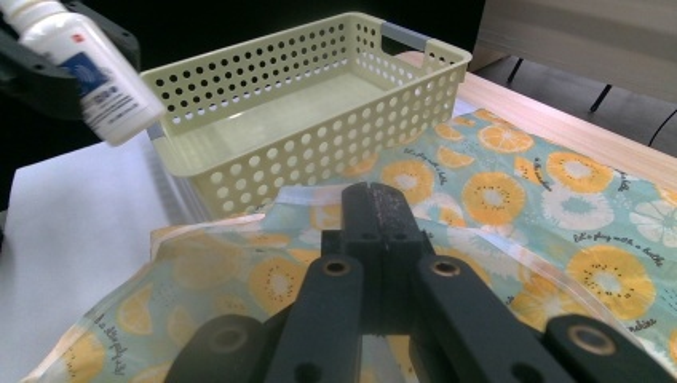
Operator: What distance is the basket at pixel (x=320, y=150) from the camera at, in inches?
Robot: 11.6 inches, roughly.
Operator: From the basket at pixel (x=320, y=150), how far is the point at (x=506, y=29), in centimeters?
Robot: My estimate is 155.3 centimeters.
